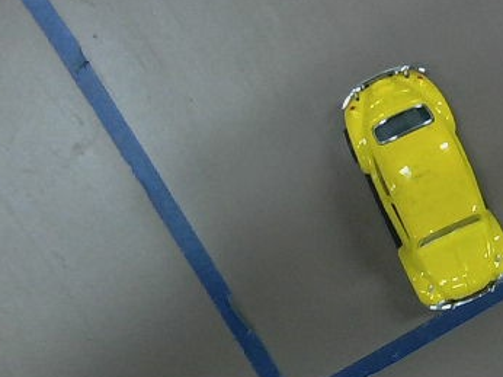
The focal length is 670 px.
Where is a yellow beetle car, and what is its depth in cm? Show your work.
Location: (454, 251)
Opposite edges: (376, 76), (476, 296)
Apparent size = √((476 − 376)² + (296 − 76)²) = 242 px
Actual size ≈ 11.0 cm
Depth = focal length × actual size ÷ apparent size = 670 × 11.0 ÷ 242 = 30.5 cm
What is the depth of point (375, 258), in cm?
32.5
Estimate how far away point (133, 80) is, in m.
0.31
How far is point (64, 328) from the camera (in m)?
0.32
